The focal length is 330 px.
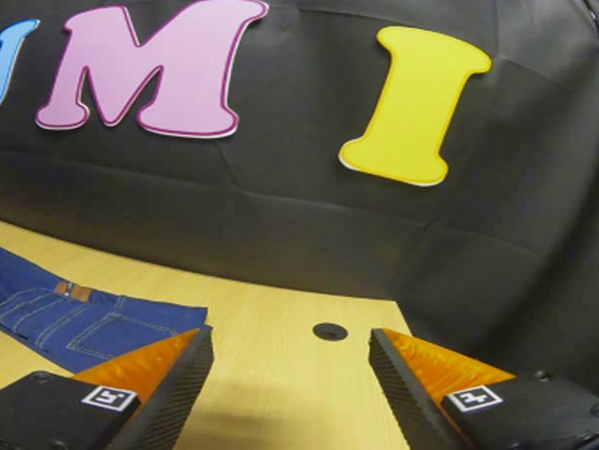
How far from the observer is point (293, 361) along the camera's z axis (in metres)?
0.38

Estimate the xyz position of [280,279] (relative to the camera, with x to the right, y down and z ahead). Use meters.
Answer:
(-0.033, 0.108, 0.546)

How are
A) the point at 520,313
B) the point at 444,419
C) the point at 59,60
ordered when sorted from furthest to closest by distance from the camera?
the point at 520,313 > the point at 59,60 > the point at 444,419

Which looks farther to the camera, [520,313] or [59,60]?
[520,313]

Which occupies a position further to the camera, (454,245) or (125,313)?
(454,245)

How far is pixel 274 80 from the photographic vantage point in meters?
0.38

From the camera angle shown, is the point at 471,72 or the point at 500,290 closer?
the point at 471,72

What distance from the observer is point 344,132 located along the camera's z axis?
1.336 feet

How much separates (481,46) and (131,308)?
0.66 m

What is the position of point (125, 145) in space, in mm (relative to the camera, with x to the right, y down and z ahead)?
(-266, -137, 413)

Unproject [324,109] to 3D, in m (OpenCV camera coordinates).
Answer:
(0.034, -0.175, 0.395)

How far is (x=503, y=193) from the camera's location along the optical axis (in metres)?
0.42

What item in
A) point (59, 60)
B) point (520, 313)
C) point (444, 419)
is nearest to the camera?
point (444, 419)

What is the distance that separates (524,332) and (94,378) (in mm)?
617

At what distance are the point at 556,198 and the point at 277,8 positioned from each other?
0.54 meters

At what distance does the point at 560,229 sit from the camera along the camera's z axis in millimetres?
399

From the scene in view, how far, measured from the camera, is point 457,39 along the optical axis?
0.33 meters

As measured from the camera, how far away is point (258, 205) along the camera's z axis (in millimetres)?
467

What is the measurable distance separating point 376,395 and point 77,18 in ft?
2.58

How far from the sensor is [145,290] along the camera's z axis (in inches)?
18.24

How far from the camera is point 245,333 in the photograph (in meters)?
0.42

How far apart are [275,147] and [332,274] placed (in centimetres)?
26.3

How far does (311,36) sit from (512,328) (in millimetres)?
650
